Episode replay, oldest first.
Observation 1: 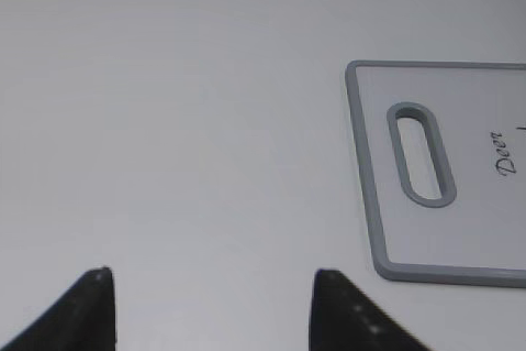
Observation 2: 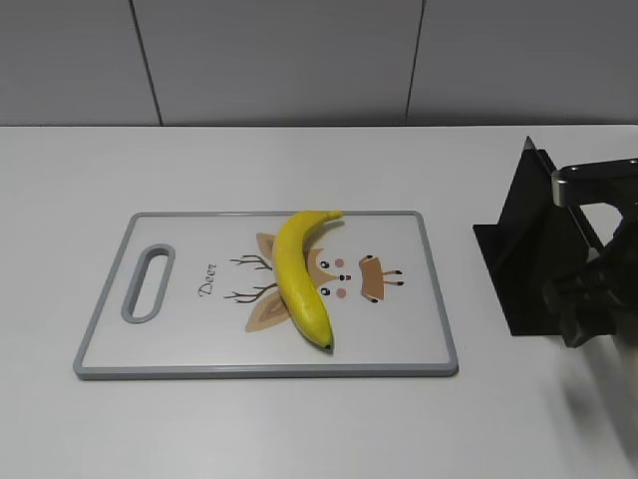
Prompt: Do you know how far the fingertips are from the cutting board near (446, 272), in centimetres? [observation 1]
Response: 28.9 centimeters.

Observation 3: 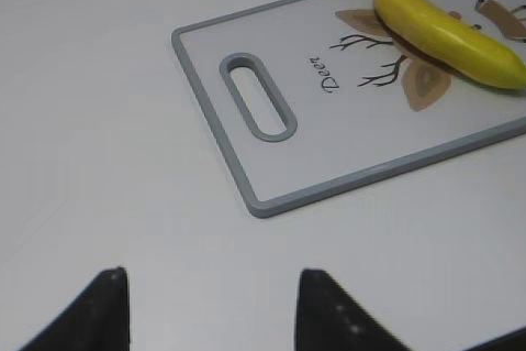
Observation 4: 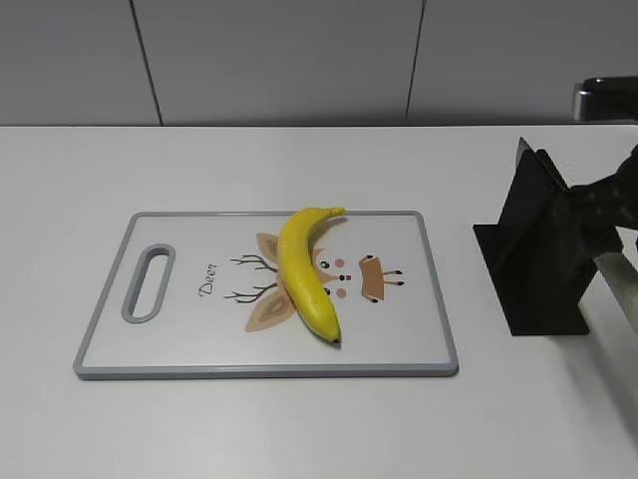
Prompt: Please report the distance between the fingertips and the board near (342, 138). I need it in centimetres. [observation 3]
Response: 32.3 centimeters.

